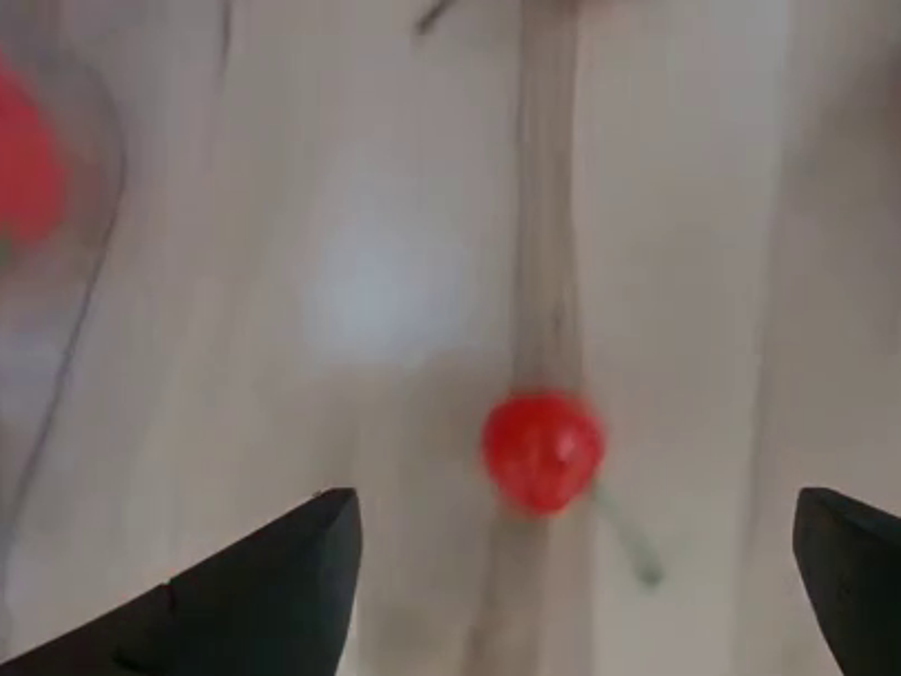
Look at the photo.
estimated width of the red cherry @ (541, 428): 0.024 meters
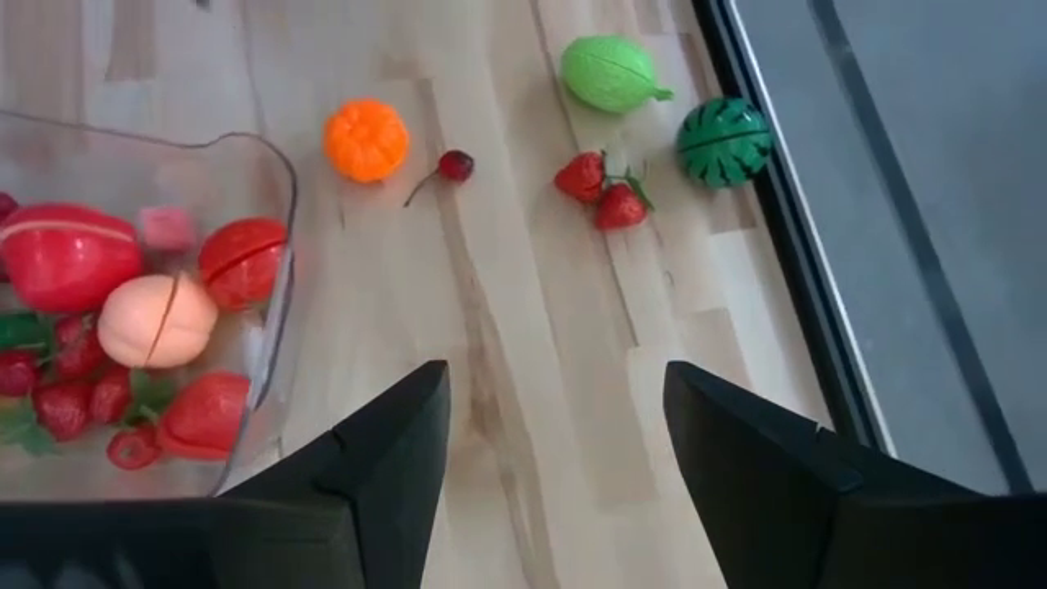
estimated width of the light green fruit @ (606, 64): 0.065 meters
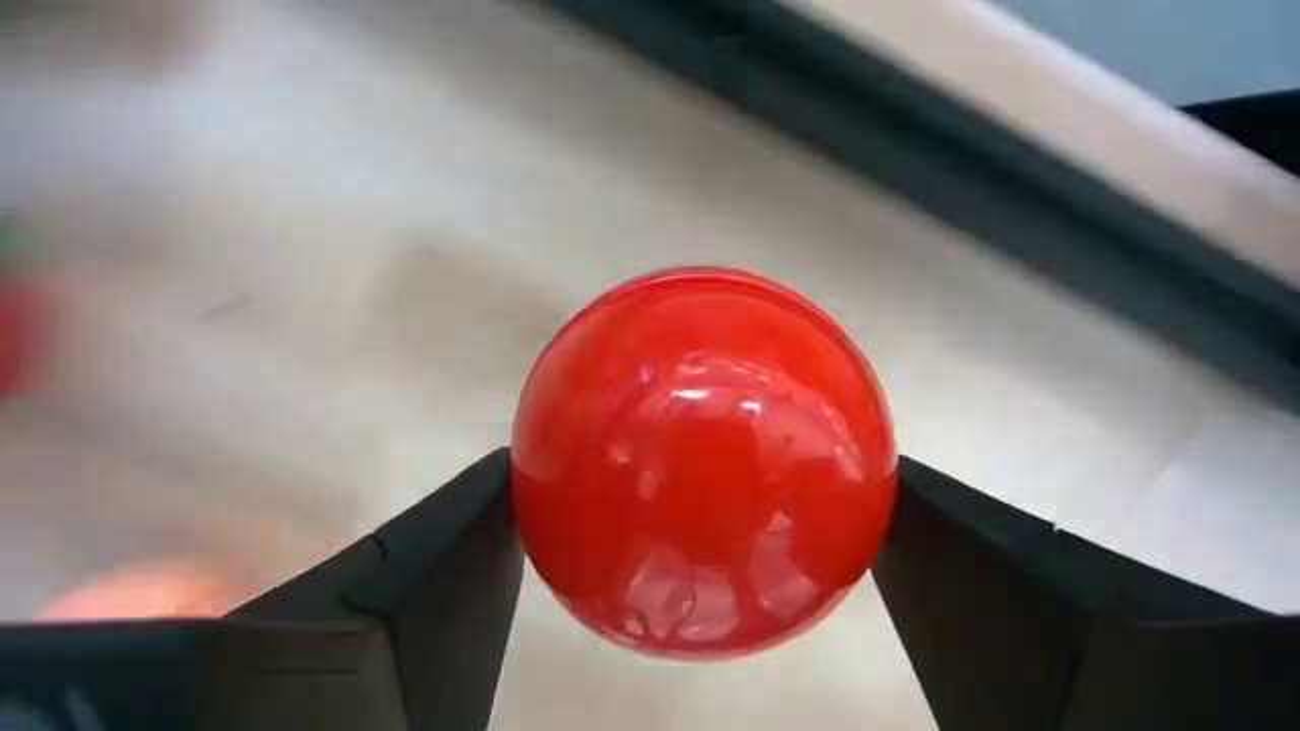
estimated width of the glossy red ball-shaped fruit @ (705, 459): 0.052 meters
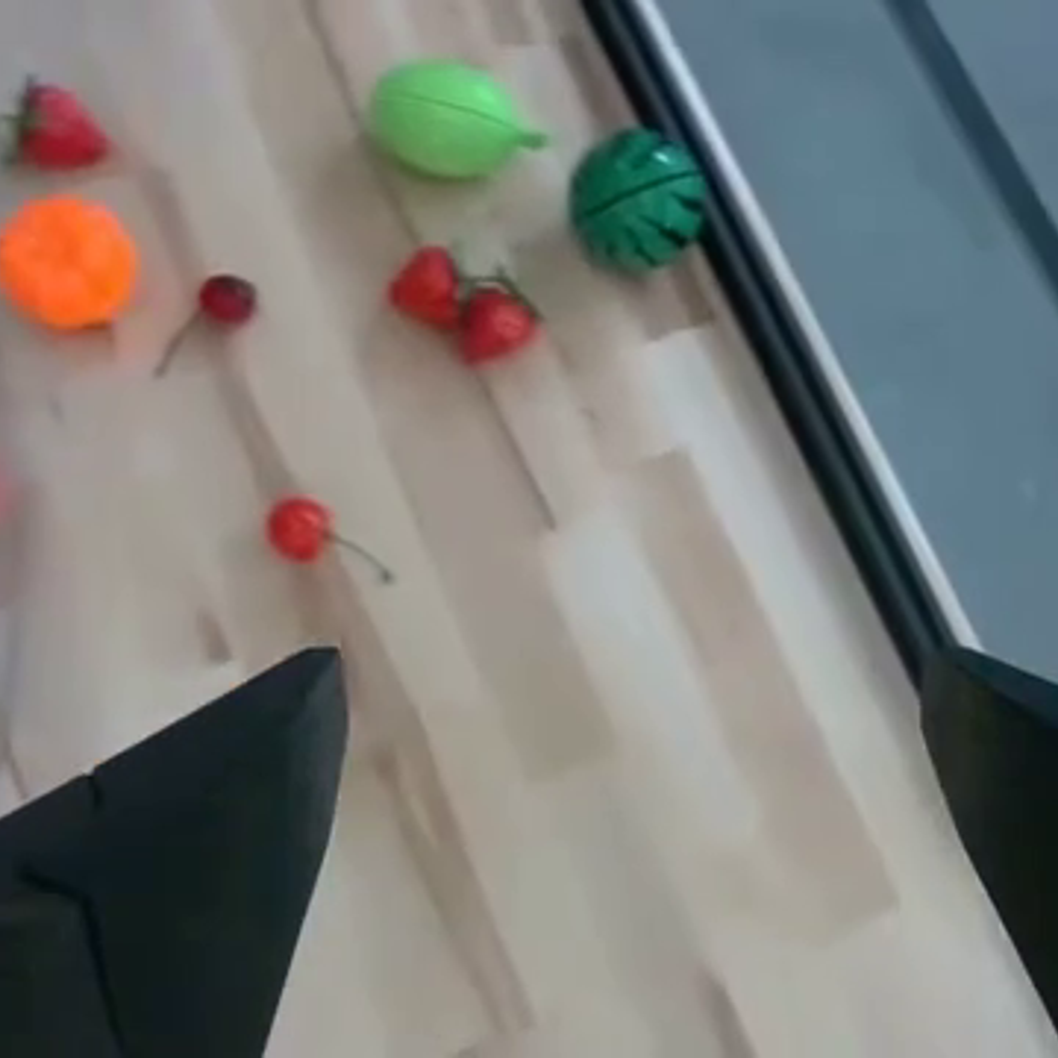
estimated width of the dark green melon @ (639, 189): 0.060 meters
